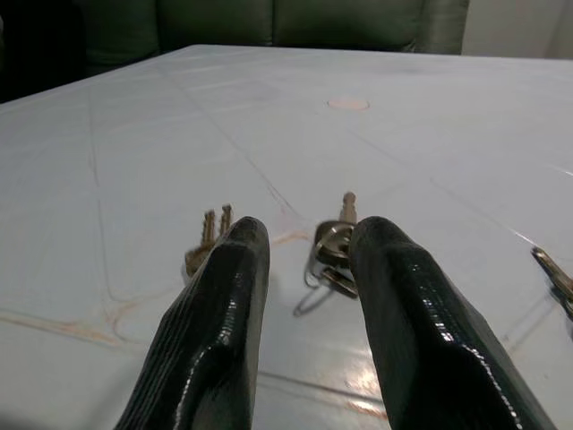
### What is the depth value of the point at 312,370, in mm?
133 millimeters

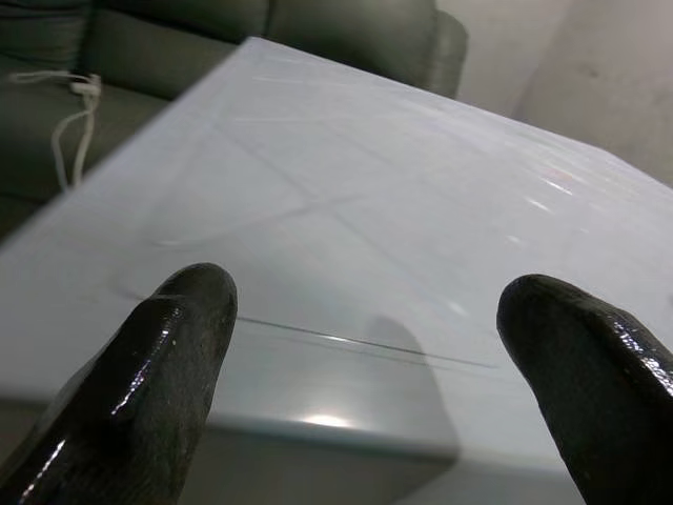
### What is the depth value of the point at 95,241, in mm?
139 millimeters

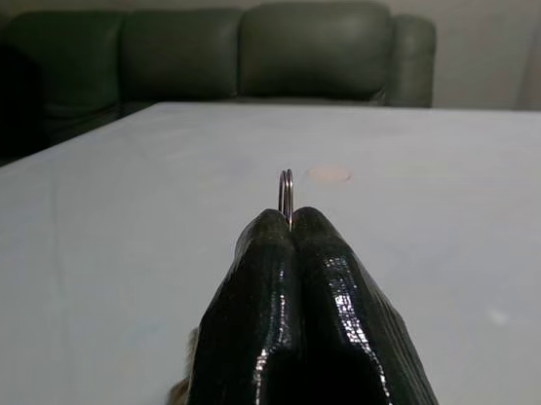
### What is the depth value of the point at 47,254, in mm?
269 millimeters

